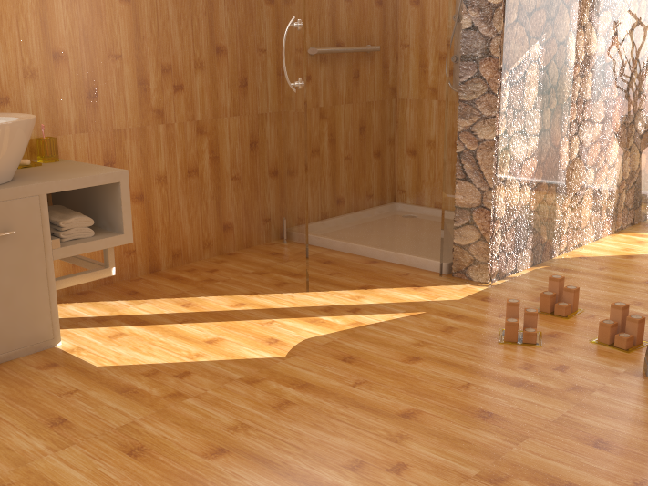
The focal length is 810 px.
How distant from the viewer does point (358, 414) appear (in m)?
2.24

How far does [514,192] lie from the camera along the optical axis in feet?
11.1

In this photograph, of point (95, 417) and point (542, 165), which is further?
point (542, 165)

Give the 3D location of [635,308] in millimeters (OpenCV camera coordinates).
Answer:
(1165, 247, 3112)

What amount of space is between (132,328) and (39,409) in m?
0.68

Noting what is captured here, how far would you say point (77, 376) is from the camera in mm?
2486

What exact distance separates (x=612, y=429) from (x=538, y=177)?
5.13ft

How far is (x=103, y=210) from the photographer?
9.62 ft

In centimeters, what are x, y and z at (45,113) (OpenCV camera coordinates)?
(-109, -51, 310)

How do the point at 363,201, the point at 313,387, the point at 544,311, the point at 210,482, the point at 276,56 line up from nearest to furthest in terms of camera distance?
the point at 210,482 → the point at 313,387 → the point at 544,311 → the point at 276,56 → the point at 363,201

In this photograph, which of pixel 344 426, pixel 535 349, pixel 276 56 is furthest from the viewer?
pixel 276 56

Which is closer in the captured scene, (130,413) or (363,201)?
(130,413)

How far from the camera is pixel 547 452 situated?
2039mm

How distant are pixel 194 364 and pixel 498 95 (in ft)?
5.16

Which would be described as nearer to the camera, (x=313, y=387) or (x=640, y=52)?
(x=313, y=387)

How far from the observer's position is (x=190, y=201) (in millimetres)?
3712

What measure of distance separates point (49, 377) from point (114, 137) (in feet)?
4.03

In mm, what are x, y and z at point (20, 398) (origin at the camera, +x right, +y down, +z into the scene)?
(-898, 458, 2328)

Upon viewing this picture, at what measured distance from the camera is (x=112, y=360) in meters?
2.61

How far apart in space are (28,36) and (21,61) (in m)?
0.10

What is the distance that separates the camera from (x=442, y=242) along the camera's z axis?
3489 millimetres

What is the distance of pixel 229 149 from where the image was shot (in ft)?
12.6

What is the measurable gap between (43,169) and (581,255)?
2.44 m
